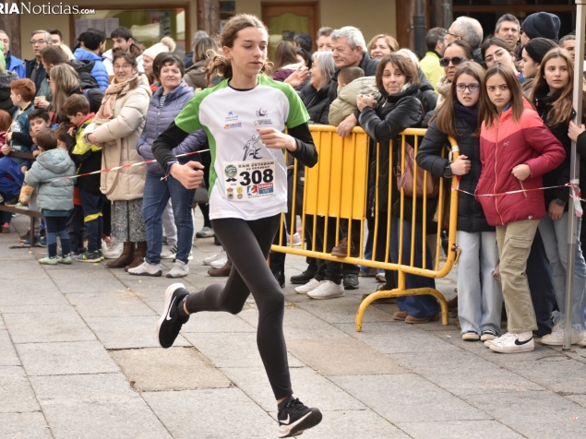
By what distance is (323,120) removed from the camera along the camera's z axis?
15855mm

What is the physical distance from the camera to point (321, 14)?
1494 inches

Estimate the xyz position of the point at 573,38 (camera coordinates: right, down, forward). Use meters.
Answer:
(2.19, -1.41, 15.47)

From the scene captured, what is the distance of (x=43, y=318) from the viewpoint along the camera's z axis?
46.1 ft

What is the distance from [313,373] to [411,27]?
23966 mm

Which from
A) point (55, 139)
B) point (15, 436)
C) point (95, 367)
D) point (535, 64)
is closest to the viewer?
point (15, 436)

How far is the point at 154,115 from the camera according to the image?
17213 mm

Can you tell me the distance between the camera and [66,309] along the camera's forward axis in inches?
580

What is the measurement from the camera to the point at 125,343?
12572 millimetres

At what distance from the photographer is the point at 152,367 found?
37.4ft

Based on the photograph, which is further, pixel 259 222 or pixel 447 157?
pixel 447 157

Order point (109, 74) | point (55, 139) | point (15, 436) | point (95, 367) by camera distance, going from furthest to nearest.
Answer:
point (109, 74), point (55, 139), point (95, 367), point (15, 436)

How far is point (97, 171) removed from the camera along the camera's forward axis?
1872 centimetres

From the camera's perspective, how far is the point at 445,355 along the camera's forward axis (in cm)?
1216

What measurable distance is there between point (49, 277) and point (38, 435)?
28.0ft

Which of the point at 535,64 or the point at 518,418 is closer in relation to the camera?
the point at 518,418

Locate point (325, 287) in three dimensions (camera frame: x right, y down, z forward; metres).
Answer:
(0.26, 0.54, 15.74)

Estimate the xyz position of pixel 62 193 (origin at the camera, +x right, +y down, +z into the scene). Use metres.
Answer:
(-2.14, -0.24, 18.45)

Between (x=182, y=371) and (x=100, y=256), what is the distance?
26.6 feet

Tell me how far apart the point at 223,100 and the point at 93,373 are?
2273 mm

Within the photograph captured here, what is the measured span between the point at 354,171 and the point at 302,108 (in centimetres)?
470

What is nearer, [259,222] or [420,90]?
[259,222]

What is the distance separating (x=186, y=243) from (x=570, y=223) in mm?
6040
